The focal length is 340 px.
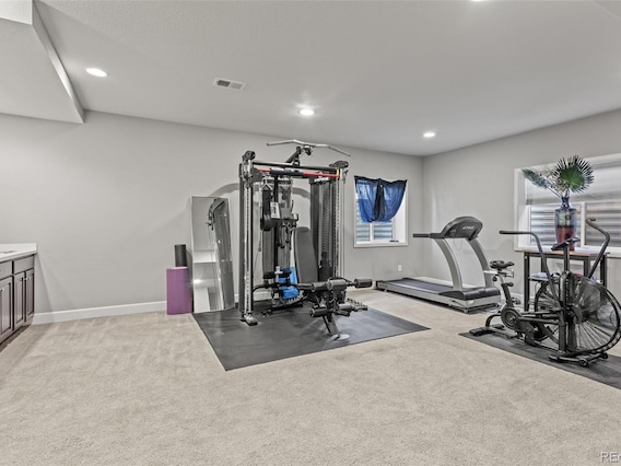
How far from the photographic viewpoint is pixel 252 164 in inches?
160

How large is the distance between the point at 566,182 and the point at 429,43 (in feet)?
8.67

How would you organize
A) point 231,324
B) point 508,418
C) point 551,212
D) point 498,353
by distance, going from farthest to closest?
1. point 551,212
2. point 231,324
3. point 498,353
4. point 508,418

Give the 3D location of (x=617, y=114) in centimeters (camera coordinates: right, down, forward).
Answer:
(368, -142, 400)

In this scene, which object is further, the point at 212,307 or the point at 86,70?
the point at 212,307

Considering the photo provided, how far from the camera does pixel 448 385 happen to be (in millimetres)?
2420

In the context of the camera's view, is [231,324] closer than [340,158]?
Yes

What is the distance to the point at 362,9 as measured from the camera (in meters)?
2.23

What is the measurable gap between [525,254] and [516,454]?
312 centimetres

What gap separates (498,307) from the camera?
4.80 metres

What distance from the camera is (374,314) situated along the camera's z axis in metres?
4.39

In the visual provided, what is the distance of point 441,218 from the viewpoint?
21.5ft

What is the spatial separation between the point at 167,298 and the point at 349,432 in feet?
10.8

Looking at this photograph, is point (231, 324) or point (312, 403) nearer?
point (312, 403)

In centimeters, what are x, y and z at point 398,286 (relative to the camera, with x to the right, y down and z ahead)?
(148, 89, 572)

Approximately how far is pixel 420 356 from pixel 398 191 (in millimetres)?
4014

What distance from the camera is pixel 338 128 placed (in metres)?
4.97

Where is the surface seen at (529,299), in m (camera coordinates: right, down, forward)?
(2.89, 0.87, 4.44)

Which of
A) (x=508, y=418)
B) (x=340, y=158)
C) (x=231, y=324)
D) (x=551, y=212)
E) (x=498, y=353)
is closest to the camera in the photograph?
(x=508, y=418)

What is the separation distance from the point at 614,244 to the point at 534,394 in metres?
3.05

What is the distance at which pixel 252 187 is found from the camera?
13.9ft

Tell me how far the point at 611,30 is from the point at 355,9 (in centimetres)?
187

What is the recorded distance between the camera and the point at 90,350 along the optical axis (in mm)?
3212
